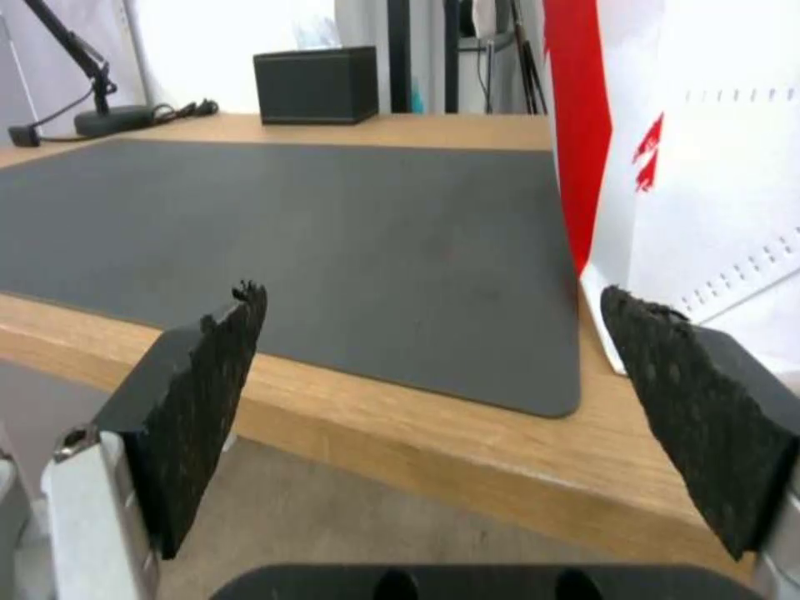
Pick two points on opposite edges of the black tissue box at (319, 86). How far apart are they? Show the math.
Physical size ~ 22.9 cm
Edge pixels: (258, 91), (377, 83)
Size in the image = sqrt((377 - 258)**2 + (91 - 83)**2) = 119 px
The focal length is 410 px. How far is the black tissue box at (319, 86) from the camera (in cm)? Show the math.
Distance = focal length * physical size / size in the image = 410 * 22.9 / 119 = 78.9 cm
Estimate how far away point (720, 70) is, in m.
0.153
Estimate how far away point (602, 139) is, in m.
0.190
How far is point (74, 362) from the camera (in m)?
0.240
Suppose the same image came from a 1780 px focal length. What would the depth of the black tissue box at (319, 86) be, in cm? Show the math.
Distance = focal length * physical size / size in the image = 1780 * 22.9 / 119 = 342.5 cm
